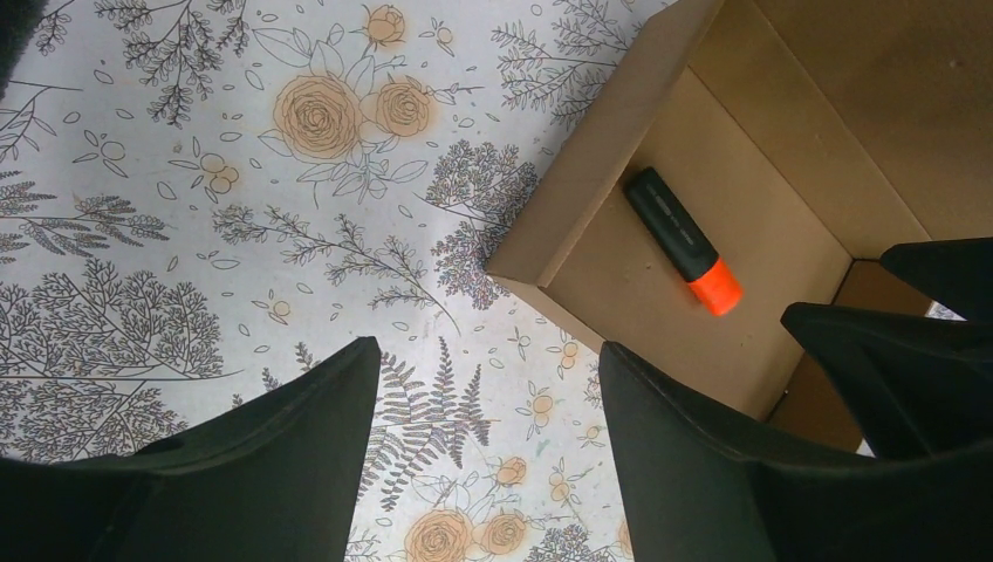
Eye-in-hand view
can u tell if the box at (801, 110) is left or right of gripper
Right, I think.
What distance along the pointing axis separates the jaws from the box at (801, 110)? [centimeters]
18.5 centimeters along the approach axis.
